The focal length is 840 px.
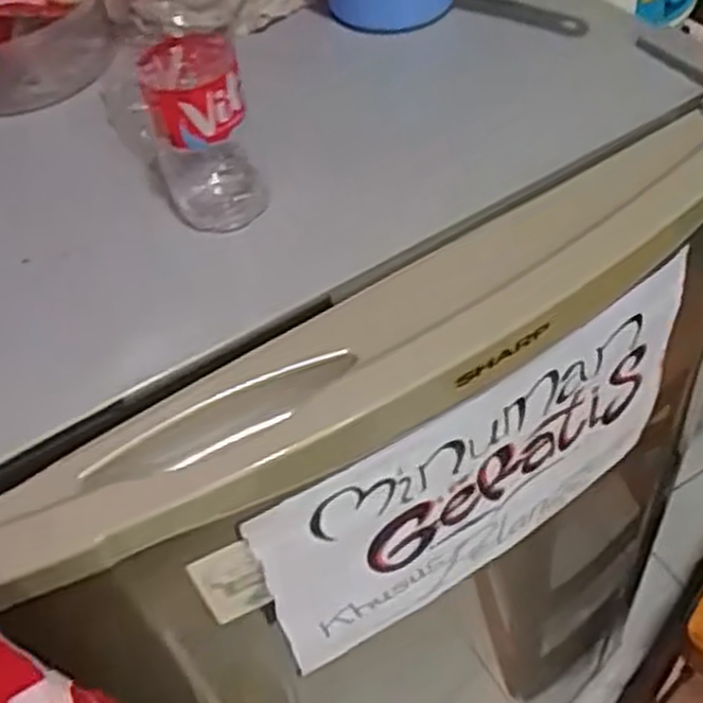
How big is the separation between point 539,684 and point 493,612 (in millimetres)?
226

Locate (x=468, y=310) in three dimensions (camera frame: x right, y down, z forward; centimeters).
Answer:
(5.7, -2.1, 41.8)

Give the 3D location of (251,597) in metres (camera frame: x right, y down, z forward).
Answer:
(-0.052, 0.127, 0.461)

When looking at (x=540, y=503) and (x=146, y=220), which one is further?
(x=540, y=503)

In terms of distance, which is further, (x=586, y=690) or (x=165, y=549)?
(x=586, y=690)

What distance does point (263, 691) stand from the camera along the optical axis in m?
1.16

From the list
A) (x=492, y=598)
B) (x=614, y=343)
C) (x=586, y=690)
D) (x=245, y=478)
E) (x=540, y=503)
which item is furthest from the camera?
(x=586, y=690)

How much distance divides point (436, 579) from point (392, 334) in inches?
8.51

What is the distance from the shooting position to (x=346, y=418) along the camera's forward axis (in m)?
0.39

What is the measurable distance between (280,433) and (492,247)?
154 mm

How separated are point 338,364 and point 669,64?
31.3 centimetres

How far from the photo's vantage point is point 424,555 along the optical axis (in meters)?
0.53

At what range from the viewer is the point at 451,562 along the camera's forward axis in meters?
0.56

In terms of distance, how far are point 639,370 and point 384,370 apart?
0.23 meters

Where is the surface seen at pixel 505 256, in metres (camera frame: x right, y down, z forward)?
(0.080, -0.050, 0.440)

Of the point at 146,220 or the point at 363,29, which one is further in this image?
the point at 363,29

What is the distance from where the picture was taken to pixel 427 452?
444 mm

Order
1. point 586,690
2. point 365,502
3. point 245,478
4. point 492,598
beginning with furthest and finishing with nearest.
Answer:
point 586,690 > point 492,598 > point 365,502 > point 245,478

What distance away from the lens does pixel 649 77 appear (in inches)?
21.21

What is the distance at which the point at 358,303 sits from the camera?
0.45 meters

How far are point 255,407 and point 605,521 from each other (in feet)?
2.18

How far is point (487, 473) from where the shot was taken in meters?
0.50

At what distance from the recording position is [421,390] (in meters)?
0.40
